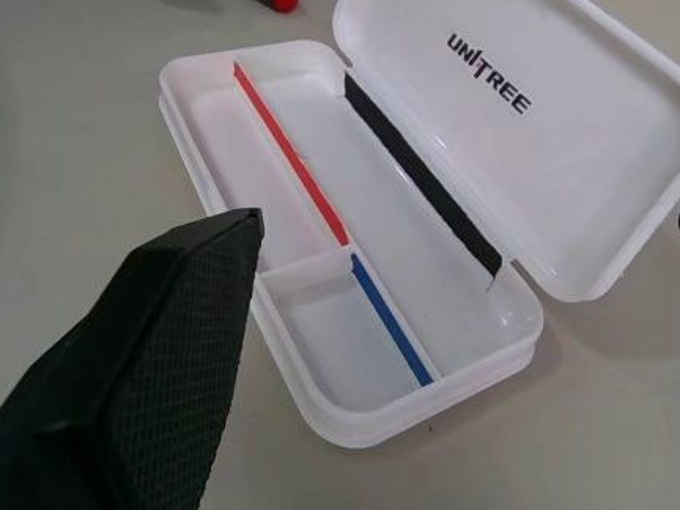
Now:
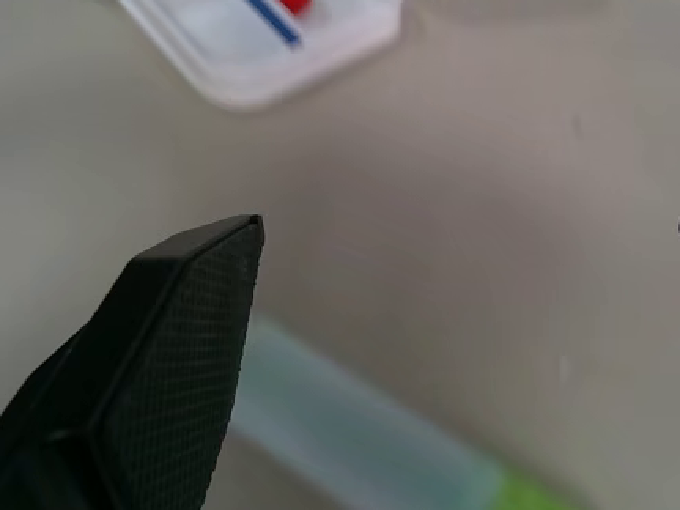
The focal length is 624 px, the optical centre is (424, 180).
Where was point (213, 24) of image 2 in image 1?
[331, 329]
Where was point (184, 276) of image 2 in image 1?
on the gripper
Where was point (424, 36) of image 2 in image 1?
[562, 372]
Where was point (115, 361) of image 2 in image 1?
on the gripper
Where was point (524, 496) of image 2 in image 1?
out of view
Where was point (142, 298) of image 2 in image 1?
on the gripper
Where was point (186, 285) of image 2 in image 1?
on the gripper
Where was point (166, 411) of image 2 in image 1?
on the gripper
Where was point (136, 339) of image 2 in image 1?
on the gripper
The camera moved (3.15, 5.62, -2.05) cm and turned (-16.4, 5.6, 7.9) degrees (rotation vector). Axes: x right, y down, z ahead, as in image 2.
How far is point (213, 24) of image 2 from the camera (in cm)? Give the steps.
Match in image 1: (331, 329)
Lens distortion: small
Corrected for the turn = (331, 329) rotated by (16.4, -5.6, -7.9) degrees = (280, 164)
Parallax in y = 164 − 24 = 140 px
Pixels from centre = 164 − 180 = -16 px
Depth = (focal length × move down − pixels from centre × move ahead) ÷ parallax = (624 × 5.62 − (-16) × (-2.05)) ÷ 140 = (3506.88 − 32.8) ÷ 140 = 3474.08 ÷ 140 = 24.8 cm
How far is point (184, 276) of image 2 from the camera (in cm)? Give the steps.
Match in image 1: it moves with the camera, so can't triangulate
Depth by eye ≈ 7.2 cm
